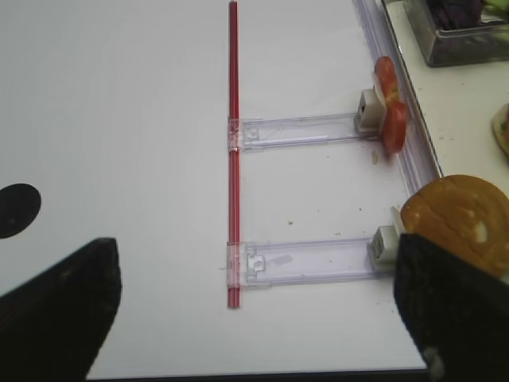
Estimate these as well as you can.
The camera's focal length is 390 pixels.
the tomato slice located at [394, 123] distance to camera (centimeters) = 34
lateral gap to the tomato slice located at [394, 123] (centimeters) = right: 12
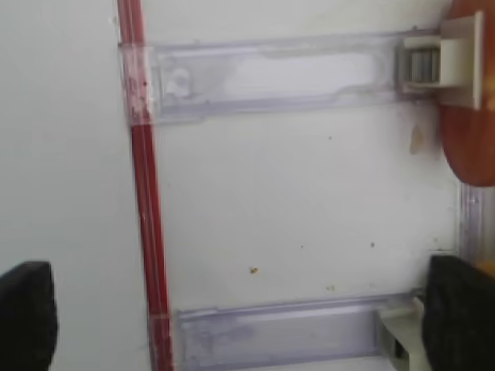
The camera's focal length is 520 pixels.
the tomato slice located at [485, 140] distance to camera (centimeters) = 22
lateral gap to the tomato slice located at [485, 140] (centimeters) = right: 10
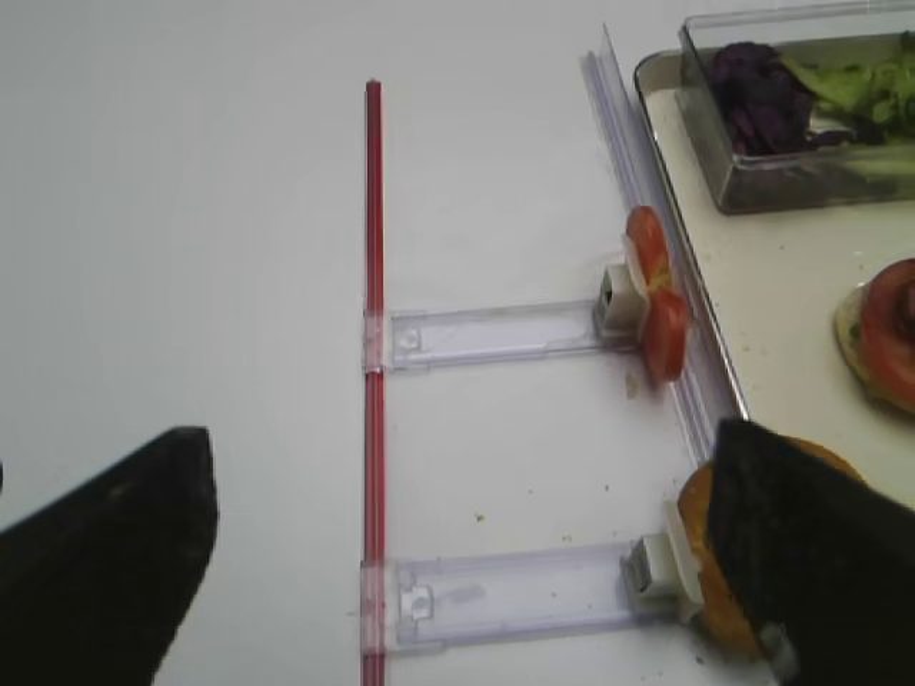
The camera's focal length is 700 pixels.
the tomato slice located at [888, 342] distance to camera (centimeters) = 35
lateral gap to the tomato slice located at [888, 342] (centimeters) = right: 21
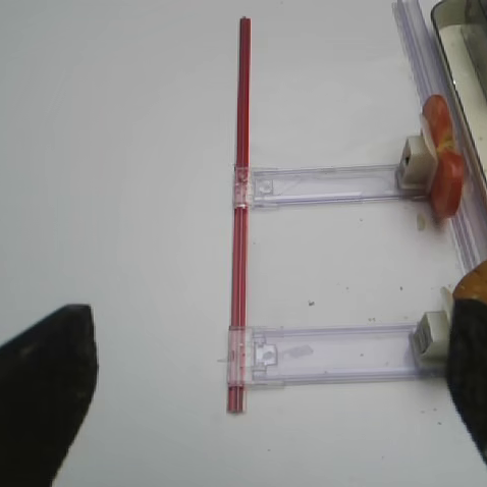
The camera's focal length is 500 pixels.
the tomato slice located at [445, 194] distance to camera (centimeters) = 34
lateral gap to the tomato slice located at [445, 194] (centimeters) = right: 12
